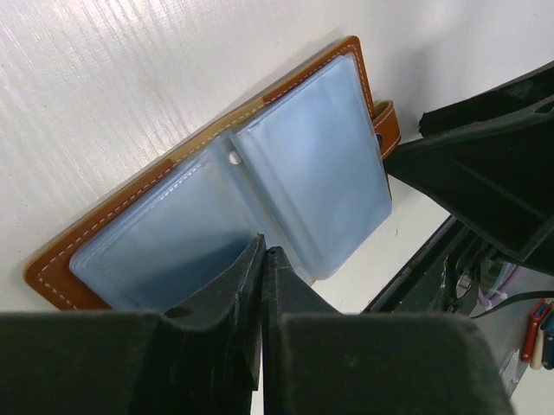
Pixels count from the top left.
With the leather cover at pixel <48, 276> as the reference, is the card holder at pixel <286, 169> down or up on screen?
Up.

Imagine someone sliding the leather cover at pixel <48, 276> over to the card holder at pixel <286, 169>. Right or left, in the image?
Right.

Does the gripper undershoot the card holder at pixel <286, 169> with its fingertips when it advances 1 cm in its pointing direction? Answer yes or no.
Yes.

